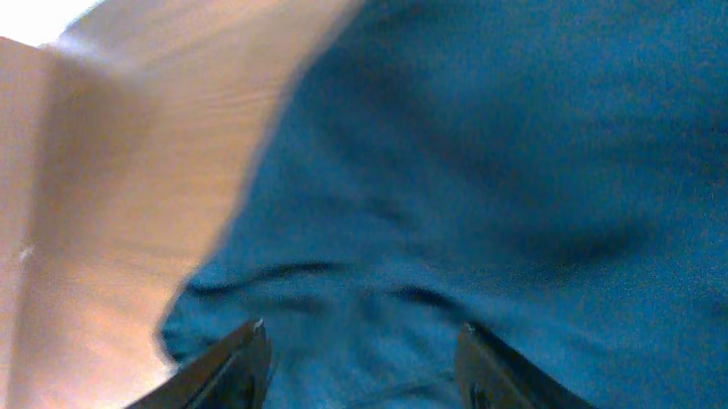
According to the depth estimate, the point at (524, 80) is 20.5 centimeters from the camera.
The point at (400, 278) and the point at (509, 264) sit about 6.8 centimeters from each other.
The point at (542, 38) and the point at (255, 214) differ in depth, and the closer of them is the point at (542, 38).
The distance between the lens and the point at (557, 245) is 18.7 centimeters.
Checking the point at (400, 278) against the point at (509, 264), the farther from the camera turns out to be the point at (400, 278).
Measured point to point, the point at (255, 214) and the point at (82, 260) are 38.4 centimeters apart.
